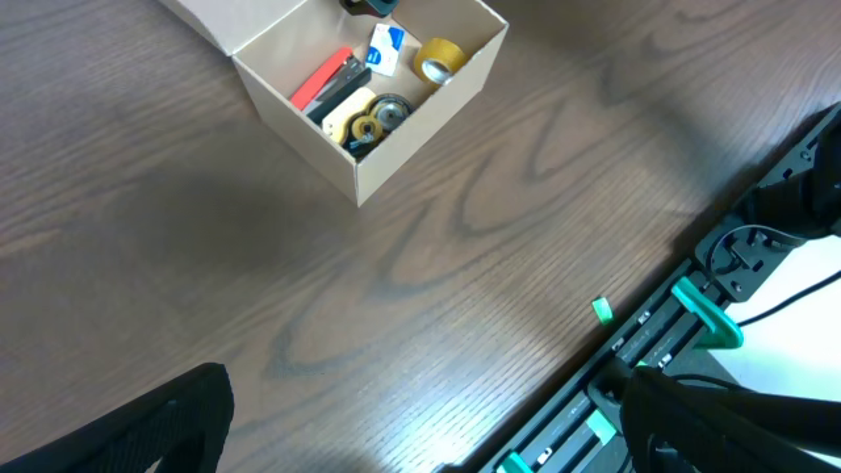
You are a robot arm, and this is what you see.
- Still short of the yellow tape roll after the jaws advance 0.17 m straight ahead? Return JSON.
- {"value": true}
- Is the yellow tape roll to your left, gripper-wise? Return JSON.
- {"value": false}
